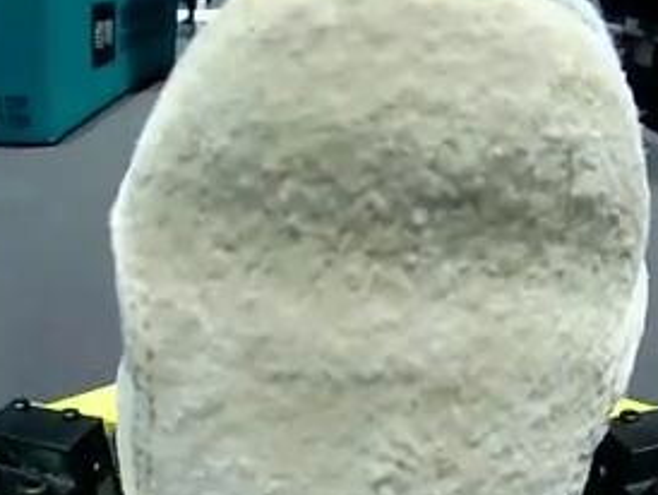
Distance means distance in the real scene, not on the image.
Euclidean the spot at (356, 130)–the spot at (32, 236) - 23.1 cm
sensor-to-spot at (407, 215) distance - 4.9 cm
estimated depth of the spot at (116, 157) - 32.0 cm
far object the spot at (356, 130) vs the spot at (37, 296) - the spot at (37, 296)
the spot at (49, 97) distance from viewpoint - 31.8 cm
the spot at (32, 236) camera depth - 22.3 cm
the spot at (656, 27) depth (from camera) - 210.0 cm
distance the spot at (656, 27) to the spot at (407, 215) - 291.0 cm
